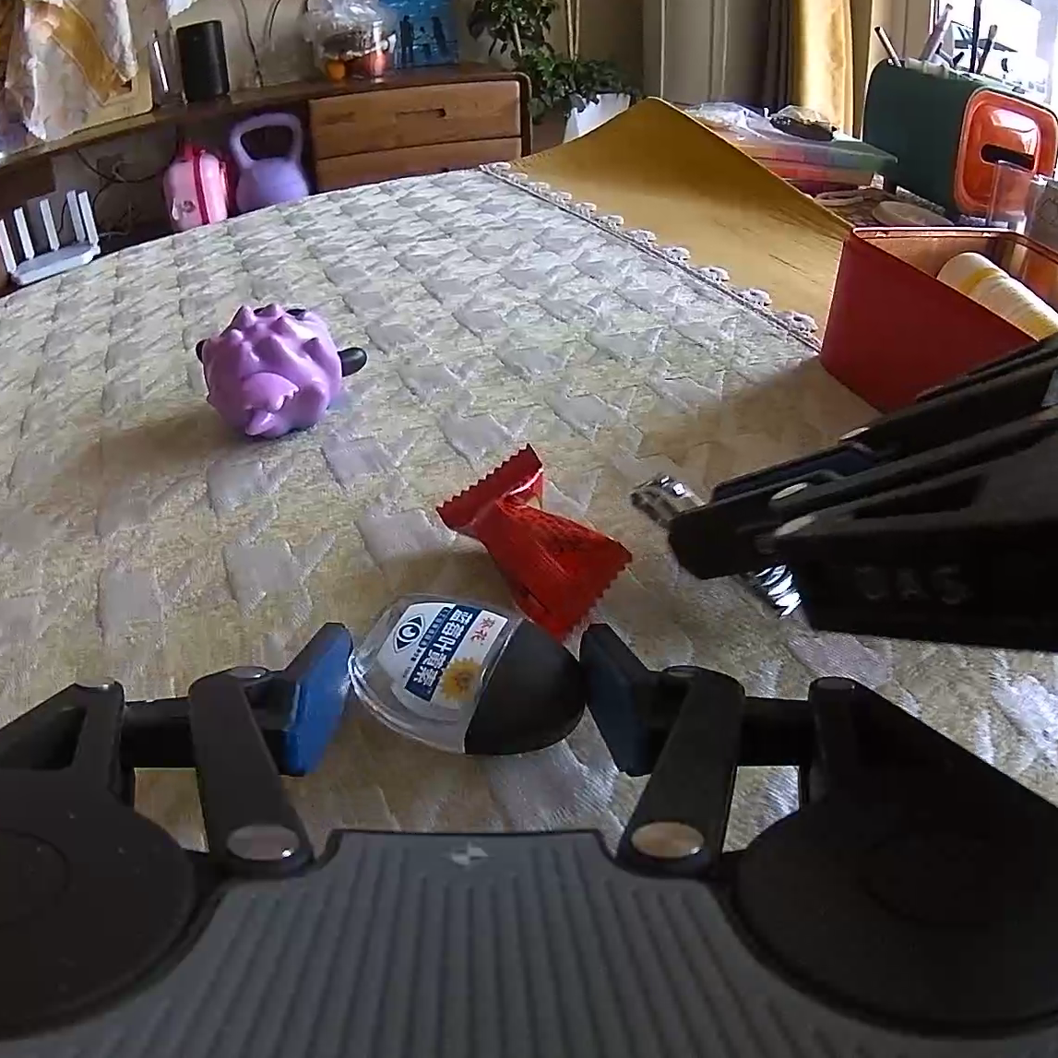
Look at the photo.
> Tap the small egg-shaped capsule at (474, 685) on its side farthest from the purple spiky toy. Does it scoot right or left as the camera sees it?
left
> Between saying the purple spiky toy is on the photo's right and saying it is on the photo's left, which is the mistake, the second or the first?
the first
